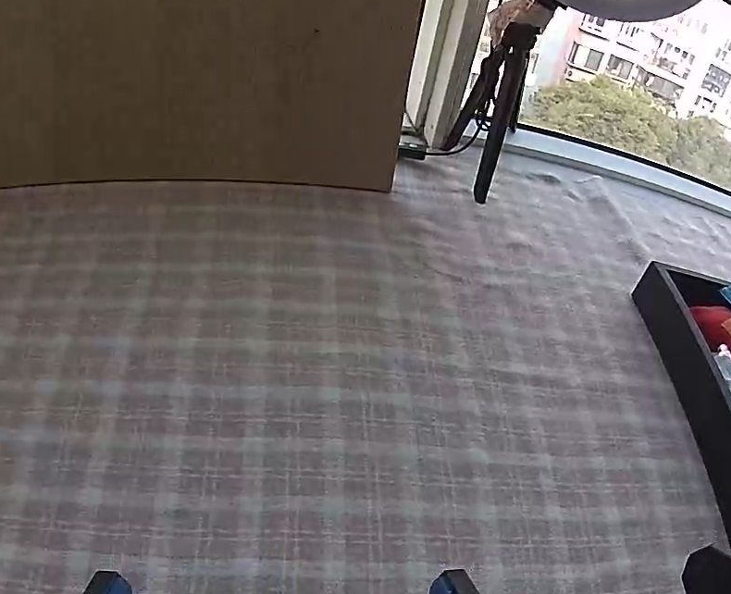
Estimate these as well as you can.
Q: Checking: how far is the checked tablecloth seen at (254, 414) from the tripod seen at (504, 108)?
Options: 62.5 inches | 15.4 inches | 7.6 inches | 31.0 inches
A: 15.4 inches
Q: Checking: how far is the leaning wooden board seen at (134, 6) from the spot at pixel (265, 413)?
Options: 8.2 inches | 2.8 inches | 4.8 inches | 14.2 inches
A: 14.2 inches
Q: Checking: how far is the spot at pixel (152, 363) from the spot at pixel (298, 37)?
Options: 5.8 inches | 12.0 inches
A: 12.0 inches
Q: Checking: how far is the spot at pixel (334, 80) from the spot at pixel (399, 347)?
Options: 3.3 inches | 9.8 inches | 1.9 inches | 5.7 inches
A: 9.8 inches
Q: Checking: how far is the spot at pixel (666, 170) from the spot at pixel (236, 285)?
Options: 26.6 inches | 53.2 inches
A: 26.6 inches
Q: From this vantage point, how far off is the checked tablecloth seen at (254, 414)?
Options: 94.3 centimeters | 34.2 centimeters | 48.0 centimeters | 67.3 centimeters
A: 34.2 centimeters
